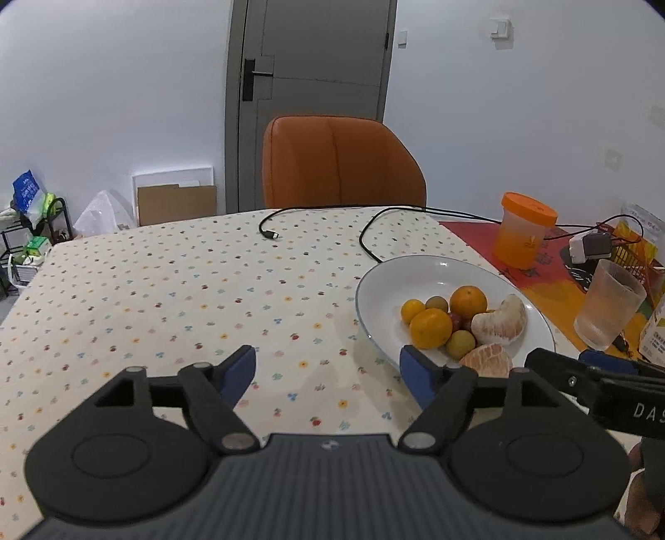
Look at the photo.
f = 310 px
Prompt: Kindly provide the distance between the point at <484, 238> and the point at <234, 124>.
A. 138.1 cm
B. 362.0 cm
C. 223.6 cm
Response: A. 138.1 cm

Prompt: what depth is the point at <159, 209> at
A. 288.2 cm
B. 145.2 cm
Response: B. 145.2 cm

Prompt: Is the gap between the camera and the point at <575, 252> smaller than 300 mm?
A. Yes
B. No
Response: B. No

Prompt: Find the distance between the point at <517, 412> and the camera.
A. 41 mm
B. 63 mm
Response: B. 63 mm

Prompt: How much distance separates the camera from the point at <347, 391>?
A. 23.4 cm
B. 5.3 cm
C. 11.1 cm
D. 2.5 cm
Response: A. 23.4 cm

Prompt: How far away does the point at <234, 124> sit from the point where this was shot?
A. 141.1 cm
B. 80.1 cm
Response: A. 141.1 cm

